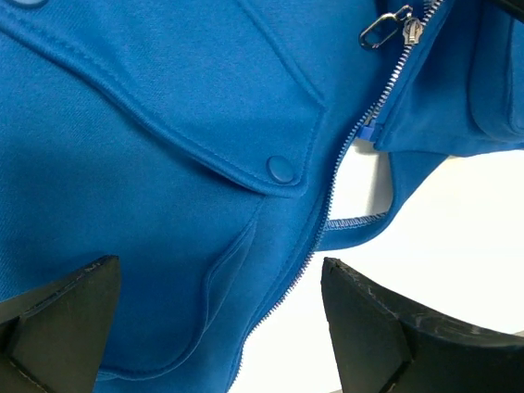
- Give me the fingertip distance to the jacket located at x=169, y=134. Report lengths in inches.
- roughly 2.3 inches
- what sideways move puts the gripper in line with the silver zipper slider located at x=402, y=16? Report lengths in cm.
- Should be 9.8 centimeters right.
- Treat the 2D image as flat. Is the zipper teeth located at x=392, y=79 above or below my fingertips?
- The zipper teeth located at x=392, y=79 appears above the fingertips in the 2D image.
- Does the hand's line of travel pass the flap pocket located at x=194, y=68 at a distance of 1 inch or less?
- No.
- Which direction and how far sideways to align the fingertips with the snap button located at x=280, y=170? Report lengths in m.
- About 0.029 meters right.
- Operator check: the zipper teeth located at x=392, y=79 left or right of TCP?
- For the zipper teeth located at x=392, y=79, it's right.
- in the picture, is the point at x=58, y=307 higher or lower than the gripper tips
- The point at x=58, y=307 is lower in the picture.
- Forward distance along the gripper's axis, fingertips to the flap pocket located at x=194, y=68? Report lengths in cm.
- About 6.1 centimeters.
